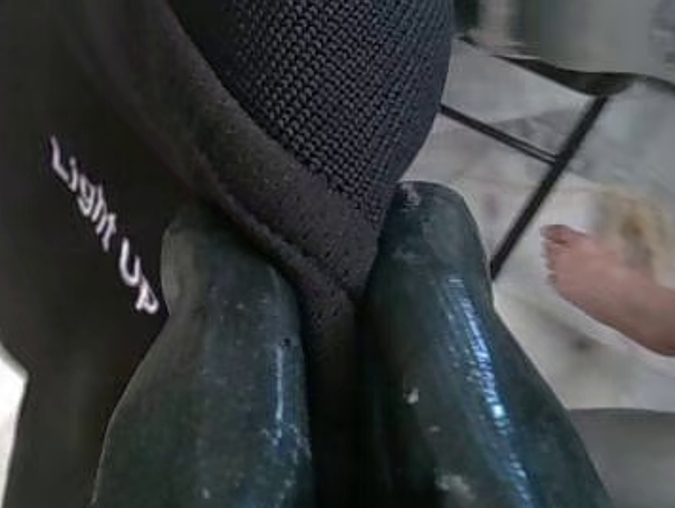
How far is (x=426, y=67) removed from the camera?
0.08 m

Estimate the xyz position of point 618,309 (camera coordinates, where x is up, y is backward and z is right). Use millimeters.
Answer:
(-62, -929, 324)

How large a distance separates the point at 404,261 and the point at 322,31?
0.083 feet

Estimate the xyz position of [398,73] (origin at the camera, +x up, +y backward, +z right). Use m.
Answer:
(0.019, -0.080, 0.006)

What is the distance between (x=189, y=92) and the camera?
0.263 ft

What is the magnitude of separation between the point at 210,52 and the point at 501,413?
0.153 feet

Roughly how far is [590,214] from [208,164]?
113.1cm

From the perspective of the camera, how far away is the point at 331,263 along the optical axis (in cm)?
7.3

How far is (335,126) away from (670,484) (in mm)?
365

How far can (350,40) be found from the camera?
7.8 cm

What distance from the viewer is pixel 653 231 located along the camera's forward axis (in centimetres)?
115.5

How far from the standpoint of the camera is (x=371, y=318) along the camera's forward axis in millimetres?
70

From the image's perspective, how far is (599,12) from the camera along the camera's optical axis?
25.1 centimetres

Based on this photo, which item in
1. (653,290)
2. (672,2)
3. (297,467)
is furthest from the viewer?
(653,290)

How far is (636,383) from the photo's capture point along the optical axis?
106.4 cm

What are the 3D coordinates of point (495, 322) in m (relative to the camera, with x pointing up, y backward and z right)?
(-0.006, -0.068, 0.013)

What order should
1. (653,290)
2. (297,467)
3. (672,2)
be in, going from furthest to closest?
(653,290) → (672,2) → (297,467)

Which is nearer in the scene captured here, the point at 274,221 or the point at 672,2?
the point at 274,221

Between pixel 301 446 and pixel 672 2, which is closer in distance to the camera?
pixel 301 446

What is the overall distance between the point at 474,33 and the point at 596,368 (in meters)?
0.85

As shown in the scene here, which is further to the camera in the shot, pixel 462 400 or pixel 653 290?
pixel 653 290

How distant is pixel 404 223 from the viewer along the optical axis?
78 mm
